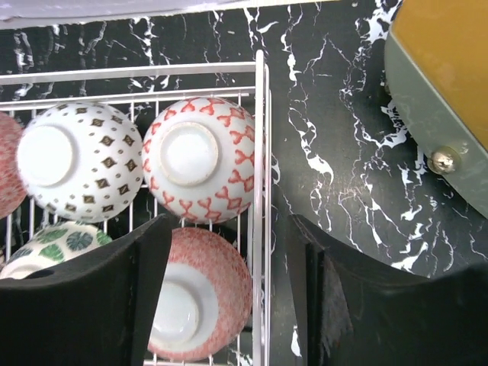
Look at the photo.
### Along the direction of approach, how far does the pink bowl at [12, 192] lie ahead of the tips, in meters? Answer in a sentence.
Measured along the approach axis, the fingertips are short of the pink bowl at [12, 192] by 0.098 m.

### Are the gripper and the rack at [260, 210] aligned to within 0.01 m? Answer yes or no.
No.

### sideways move needed to align with the pink bowl at [12, 192], in meters? Answer in a sentence.
The lateral offset of the pink bowl at [12, 192] from the gripper fingertips is 0.213 m left.

